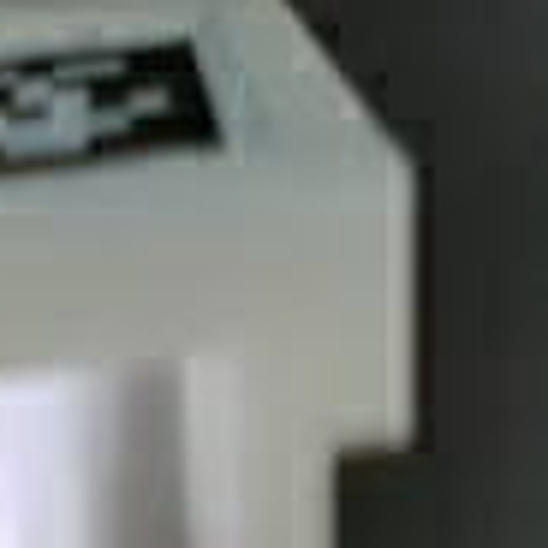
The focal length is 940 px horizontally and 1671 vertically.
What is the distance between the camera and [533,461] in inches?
3.94

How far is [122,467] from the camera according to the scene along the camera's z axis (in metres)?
0.091

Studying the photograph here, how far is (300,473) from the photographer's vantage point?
0.046m

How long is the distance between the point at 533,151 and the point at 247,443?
2.20 inches

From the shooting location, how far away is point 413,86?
3.57 inches

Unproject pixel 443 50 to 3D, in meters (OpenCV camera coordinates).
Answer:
(0.016, -0.012, 0.091)

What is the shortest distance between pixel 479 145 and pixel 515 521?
0.075 feet

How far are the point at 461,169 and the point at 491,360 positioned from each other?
0.012 m

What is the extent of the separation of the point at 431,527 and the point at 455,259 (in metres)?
0.016

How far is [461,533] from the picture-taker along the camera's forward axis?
0.328ft

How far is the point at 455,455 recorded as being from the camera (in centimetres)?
9.8

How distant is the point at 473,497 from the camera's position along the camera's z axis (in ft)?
0.326

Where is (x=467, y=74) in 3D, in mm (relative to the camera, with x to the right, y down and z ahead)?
(18, -11, 91)

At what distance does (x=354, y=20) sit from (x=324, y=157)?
0.044 meters

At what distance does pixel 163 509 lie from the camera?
0.092 meters

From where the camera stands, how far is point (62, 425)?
0.089 metres

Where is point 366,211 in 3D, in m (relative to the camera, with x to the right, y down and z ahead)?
(0.004, -0.002, 0.045)

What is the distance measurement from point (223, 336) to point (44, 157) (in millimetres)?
11
